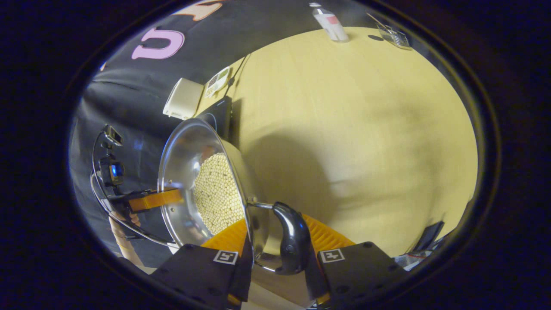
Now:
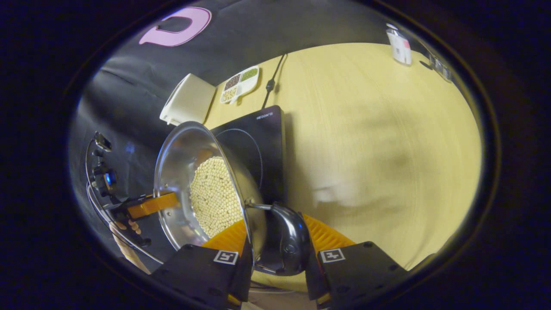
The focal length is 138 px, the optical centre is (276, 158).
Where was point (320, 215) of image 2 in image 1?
[251, 165]
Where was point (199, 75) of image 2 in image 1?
[189, 78]
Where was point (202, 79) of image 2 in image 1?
[192, 80]
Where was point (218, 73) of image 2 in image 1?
[204, 75]
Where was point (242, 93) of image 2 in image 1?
[218, 88]
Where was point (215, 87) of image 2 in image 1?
[203, 85]
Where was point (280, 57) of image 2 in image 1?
[243, 58]
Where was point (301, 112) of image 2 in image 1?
[247, 98]
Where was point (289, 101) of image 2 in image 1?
[242, 92]
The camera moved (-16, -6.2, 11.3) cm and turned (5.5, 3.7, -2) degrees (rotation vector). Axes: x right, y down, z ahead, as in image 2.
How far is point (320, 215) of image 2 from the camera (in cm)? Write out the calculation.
In image 1: (251, 165)
Lens distortion: too large to triangulate
Depth ≈ 21.1 cm
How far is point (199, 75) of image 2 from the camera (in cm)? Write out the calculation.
In image 1: (189, 78)
Lens distortion: too large to triangulate
Depth ≈ 42.2 cm
